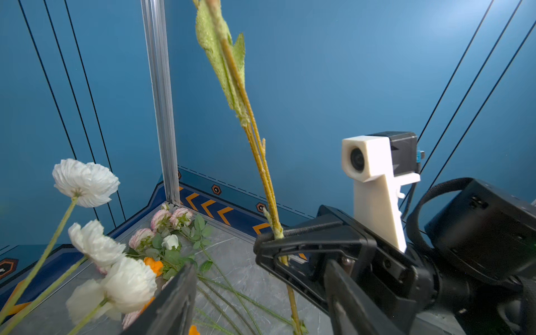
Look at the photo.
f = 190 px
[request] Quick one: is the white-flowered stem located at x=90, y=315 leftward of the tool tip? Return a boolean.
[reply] true
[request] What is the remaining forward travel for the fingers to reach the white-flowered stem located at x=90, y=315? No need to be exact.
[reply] 1 inch
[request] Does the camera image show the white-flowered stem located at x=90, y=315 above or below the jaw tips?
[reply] below
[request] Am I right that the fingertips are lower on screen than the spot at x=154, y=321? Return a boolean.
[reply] false
